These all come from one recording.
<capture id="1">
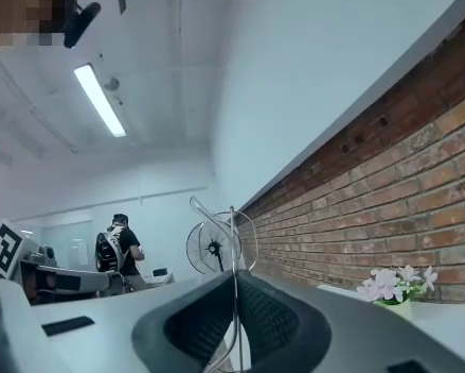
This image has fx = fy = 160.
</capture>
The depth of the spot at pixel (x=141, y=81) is 1.74m.
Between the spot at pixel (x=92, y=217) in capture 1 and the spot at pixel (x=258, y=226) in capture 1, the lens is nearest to the spot at pixel (x=258, y=226) in capture 1.
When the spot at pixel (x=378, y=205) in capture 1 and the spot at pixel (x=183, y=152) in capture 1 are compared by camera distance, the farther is the spot at pixel (x=183, y=152) in capture 1.
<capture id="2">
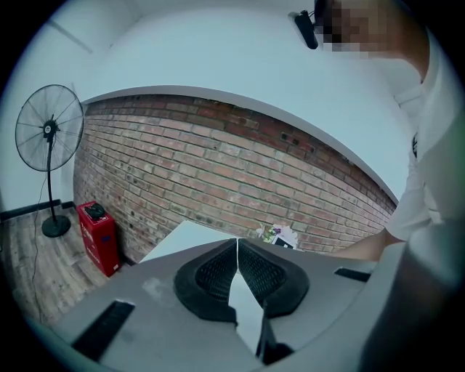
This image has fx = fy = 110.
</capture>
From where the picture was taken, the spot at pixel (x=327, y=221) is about 0.59m away.
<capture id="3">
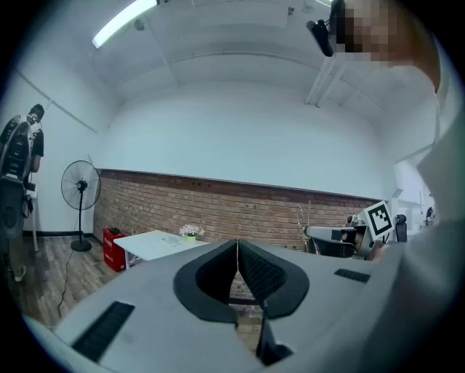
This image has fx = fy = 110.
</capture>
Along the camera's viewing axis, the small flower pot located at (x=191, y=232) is 0.95m out.
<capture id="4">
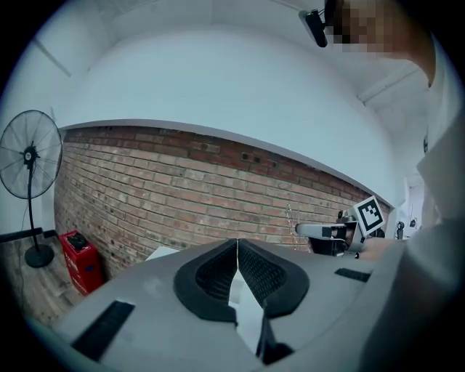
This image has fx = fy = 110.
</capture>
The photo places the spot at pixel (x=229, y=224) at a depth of 0.60m.
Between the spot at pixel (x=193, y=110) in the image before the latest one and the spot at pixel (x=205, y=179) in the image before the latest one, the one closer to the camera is the spot at pixel (x=205, y=179) in the image before the latest one.
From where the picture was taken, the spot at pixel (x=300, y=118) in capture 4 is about 0.54m away.
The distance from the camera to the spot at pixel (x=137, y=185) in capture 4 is 0.54m.
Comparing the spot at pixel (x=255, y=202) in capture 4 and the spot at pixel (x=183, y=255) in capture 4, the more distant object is the spot at pixel (x=255, y=202) in capture 4.
